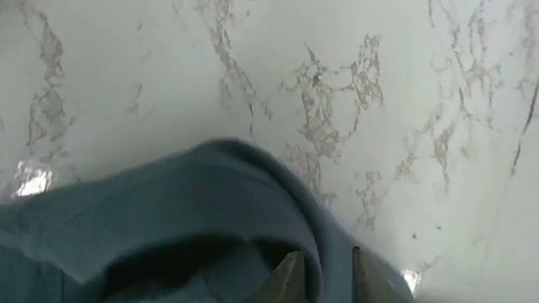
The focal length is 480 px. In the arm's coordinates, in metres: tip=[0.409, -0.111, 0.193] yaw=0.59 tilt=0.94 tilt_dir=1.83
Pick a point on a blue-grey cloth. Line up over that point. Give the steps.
Blue-grey cloth: pixel (42, 253)
Spot straight below the gripper: (225, 232)
Offset right in the image ~ -0.098 m
Offset up in the image ~ -0.006 m
Image right, in the arm's axes = (cos(yaw), sin(yaw)) = (cos(0.59), sin(0.59)) = (0.831, 0.556)
Image up, in the arm's axes = (-sin(yaw), cos(yaw)) = (-0.556, 0.831)
Move = offset right * image right + offset up * image up = -0.098 * (0.831, 0.556) + (-0.006) * (-0.556, 0.831) = (-0.078, -0.059) m
New position = tip + move = (0.409, -0.111) + (-0.078, -0.059) = (0.331, -0.170) m
Length of the move = sqrt((-0.078)**2 + (-0.059)**2) = 0.098 m
Lined up before moving (within 0.02 m)? 0.098 >= 0.02, so no
